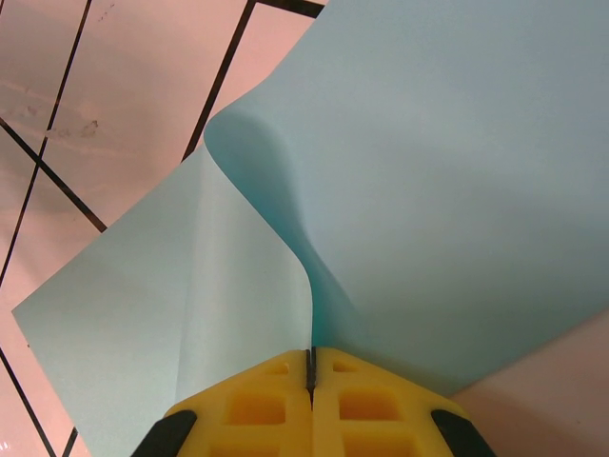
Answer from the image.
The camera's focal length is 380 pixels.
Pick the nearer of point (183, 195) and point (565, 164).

Point (565, 164).

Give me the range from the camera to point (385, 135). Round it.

Roughly 0.09 m.

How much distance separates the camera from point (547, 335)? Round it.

Roughly 0.07 m.

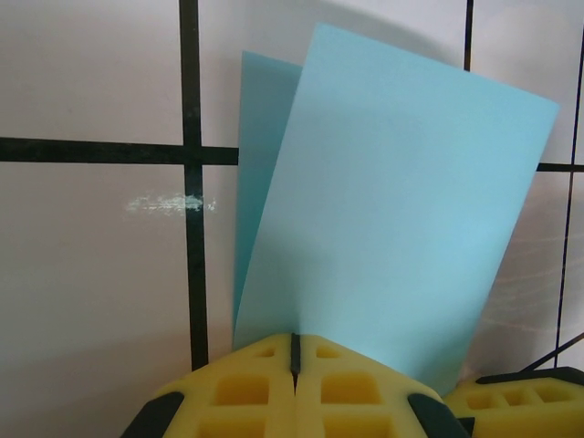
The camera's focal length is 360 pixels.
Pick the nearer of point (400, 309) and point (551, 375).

Point (400, 309).

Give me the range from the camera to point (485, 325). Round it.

Roughly 0.15 m.

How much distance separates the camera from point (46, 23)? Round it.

Roughly 0.06 m.

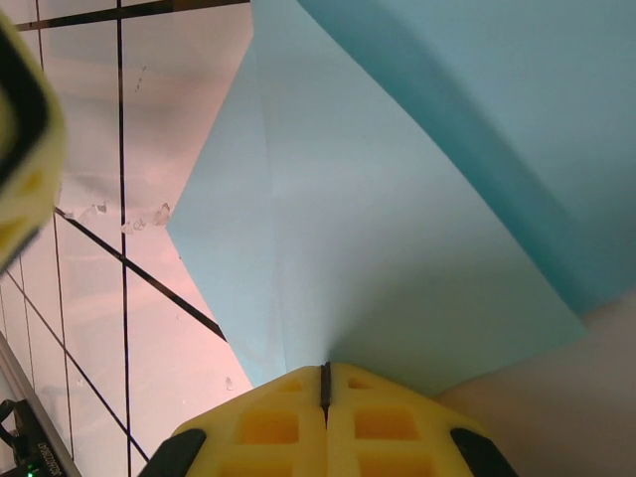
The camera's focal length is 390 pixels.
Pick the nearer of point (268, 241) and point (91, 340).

Point (268, 241).

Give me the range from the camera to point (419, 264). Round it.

Roughly 0.08 m.

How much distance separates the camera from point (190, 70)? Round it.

Roughly 0.12 m.

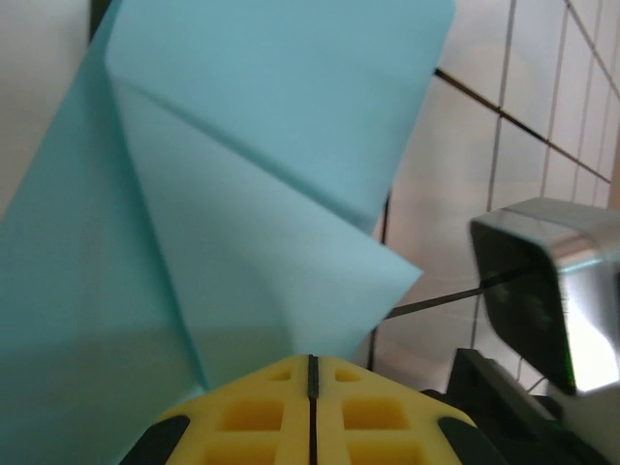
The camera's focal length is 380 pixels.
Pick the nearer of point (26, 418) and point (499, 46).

Point (26, 418).

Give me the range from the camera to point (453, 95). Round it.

Roughly 0.17 m.

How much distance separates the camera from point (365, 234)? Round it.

Roughly 0.12 m.

